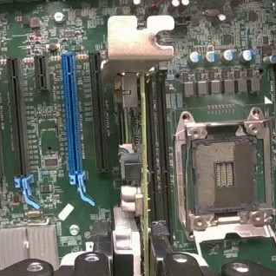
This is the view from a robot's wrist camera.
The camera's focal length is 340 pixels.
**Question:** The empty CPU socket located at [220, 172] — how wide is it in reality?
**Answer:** about 77 mm

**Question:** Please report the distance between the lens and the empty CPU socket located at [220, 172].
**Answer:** about 268 mm

